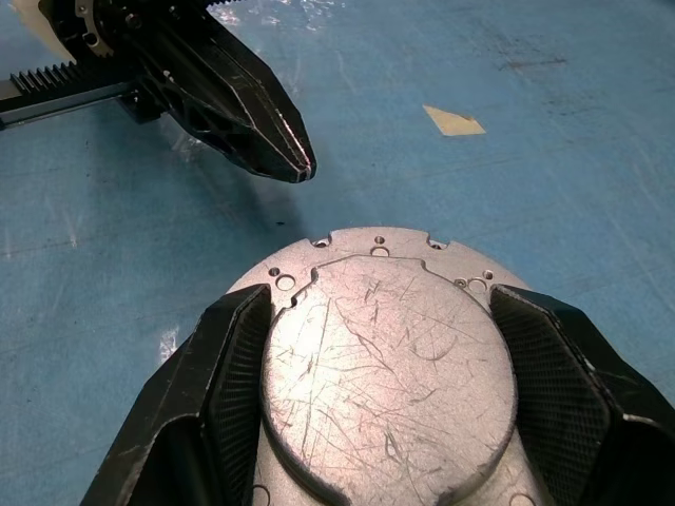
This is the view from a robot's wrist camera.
camera range to the point at x=374, y=83: 0.25 m
the point at x=185, y=148 camera distance: 0.20 m
distance camera to the point at x=152, y=58: 0.12 m
